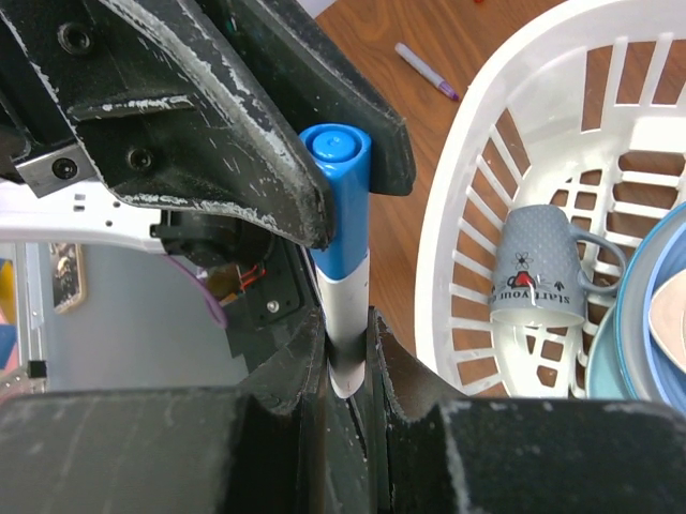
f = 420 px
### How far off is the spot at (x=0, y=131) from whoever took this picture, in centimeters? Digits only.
10.3

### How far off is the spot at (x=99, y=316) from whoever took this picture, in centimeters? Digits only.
64.1

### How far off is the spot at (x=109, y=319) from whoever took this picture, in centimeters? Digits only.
62.8

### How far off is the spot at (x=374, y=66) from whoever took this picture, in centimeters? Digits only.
49.4

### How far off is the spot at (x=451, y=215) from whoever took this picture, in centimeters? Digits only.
26.5

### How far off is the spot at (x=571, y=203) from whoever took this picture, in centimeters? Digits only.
36.2

